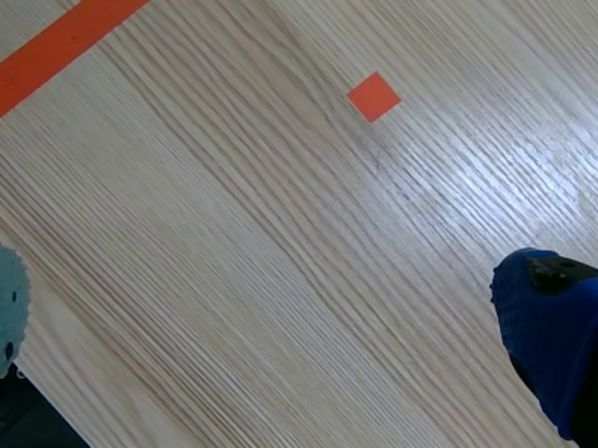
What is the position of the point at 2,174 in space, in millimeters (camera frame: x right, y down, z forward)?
(-136, -23, 274)

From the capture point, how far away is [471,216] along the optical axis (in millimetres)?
295

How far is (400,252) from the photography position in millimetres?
289

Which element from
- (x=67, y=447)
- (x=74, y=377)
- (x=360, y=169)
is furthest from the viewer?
(x=67, y=447)

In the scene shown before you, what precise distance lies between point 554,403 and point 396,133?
0.714 feet

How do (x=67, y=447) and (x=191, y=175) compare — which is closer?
(x=191, y=175)

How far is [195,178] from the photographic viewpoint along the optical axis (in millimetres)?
283

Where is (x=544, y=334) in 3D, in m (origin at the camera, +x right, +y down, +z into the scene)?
(0.040, 0.018, 0.093)

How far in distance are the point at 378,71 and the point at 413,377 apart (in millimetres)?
153

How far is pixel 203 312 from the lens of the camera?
27.6cm

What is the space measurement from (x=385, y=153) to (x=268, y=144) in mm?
58

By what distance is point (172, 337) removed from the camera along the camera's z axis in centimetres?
27.3

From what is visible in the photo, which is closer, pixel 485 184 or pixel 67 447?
pixel 485 184

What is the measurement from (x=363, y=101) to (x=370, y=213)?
56mm

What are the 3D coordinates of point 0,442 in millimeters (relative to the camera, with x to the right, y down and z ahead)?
(-229, 168, 449)

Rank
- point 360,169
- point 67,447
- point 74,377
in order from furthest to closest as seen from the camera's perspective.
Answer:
point 67,447 > point 360,169 > point 74,377

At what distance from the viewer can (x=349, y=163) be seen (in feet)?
0.958

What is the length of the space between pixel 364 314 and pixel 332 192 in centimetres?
6.1

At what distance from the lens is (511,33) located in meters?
0.309

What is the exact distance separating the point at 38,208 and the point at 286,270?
0.117m

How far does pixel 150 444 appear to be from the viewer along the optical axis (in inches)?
10.46

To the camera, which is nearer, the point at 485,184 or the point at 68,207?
the point at 68,207

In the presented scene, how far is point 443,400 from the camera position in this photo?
0.282m
